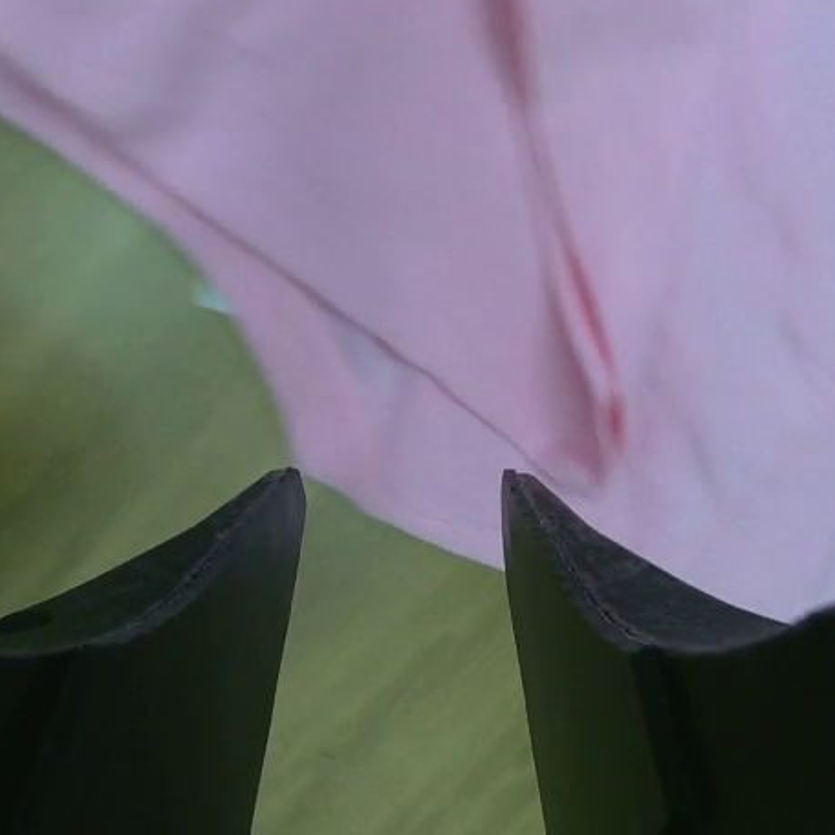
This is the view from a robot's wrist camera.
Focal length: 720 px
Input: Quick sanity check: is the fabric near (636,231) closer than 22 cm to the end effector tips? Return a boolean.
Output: true
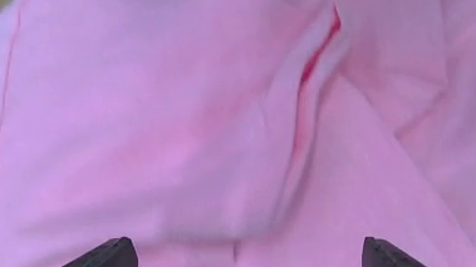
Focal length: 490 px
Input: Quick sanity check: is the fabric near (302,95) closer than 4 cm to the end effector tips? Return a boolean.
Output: false
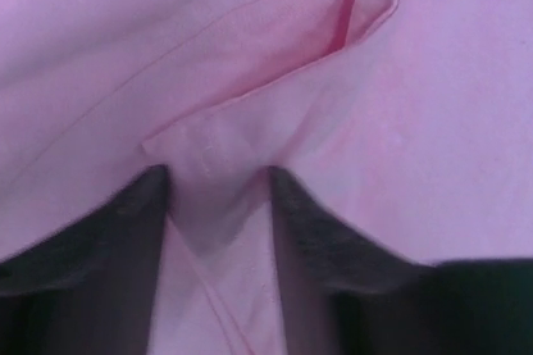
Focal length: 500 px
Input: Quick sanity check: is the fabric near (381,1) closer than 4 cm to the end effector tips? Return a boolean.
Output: false
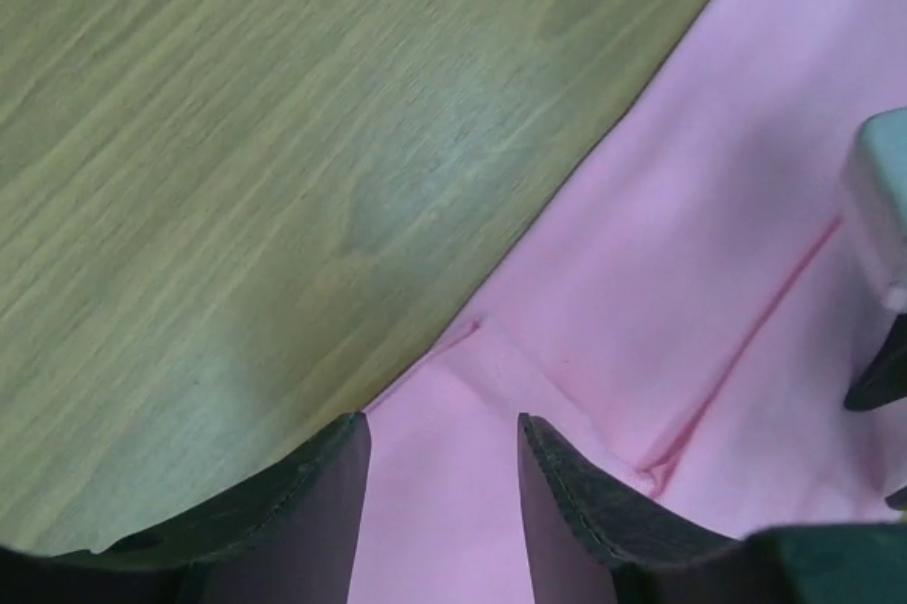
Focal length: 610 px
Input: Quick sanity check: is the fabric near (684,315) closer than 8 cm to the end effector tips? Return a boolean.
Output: false
